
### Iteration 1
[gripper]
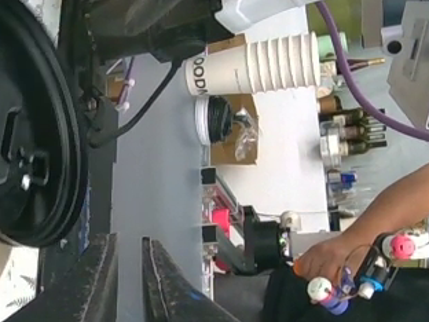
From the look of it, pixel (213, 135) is 99.5 centimetres from the camera.

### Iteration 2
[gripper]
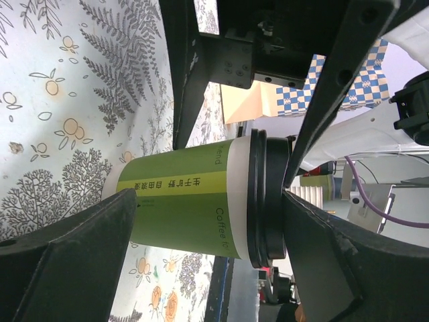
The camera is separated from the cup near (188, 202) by 15.2 centimetres.
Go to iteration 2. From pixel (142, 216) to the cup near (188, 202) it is 3.5 centimetres.
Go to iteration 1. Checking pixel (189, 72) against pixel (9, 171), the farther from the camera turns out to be pixel (189, 72).
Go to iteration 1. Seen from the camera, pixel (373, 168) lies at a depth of 268.3 centimetres.
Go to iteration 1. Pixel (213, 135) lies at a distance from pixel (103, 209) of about 47.9 centimetres.
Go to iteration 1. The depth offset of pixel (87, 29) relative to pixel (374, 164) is -216.5 centimetres.
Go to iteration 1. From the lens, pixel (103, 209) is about 53.8 centimetres away.
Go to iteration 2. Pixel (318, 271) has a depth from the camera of 9.5 centimetres.
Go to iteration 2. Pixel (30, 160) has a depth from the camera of 13.5 centimetres.
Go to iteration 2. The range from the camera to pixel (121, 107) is 20.9 centimetres.
